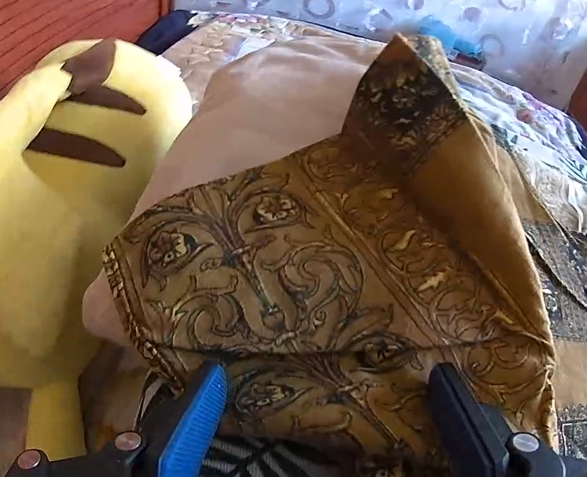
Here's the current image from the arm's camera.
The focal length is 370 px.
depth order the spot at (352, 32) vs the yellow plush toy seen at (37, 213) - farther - The spot at (352, 32).
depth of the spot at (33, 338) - 20.5 cm.
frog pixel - No frog in this image.
